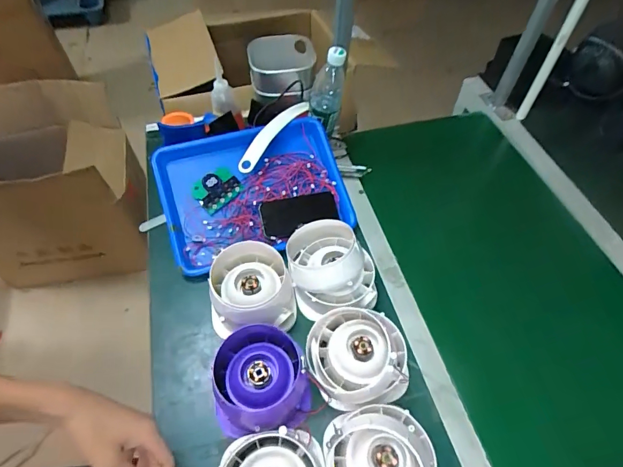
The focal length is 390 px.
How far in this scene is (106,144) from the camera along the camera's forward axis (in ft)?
4.712

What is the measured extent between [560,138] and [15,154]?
1.747 meters

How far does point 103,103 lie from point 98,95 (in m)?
0.033

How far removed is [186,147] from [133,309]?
3.442 feet

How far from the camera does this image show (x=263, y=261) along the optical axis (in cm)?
64.9

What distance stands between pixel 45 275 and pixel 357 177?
1280mm

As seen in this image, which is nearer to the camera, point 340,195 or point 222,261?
point 222,261

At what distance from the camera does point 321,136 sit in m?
0.787

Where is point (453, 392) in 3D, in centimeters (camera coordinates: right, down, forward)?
(21.2, 23.7, 57.9)

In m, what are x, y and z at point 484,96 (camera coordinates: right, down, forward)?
(0.448, -0.356, 1.006)

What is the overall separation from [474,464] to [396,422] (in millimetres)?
142

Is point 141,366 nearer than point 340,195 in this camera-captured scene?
No

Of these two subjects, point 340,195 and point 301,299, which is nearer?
point 301,299

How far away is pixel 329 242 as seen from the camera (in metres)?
0.685

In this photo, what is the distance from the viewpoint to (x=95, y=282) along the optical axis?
1537 mm

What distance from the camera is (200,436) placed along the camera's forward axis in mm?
553

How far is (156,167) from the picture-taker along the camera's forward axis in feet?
2.386

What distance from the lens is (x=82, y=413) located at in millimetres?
396

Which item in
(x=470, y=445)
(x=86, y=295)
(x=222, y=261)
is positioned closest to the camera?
(x=470, y=445)

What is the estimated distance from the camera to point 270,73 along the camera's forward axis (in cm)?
78.6

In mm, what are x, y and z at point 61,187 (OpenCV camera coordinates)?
(-688, -128, 1071)

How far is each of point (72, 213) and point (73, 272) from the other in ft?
1.293

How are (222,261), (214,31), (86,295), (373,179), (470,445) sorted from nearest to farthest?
1. (470,445)
2. (222,261)
3. (373,179)
4. (214,31)
5. (86,295)
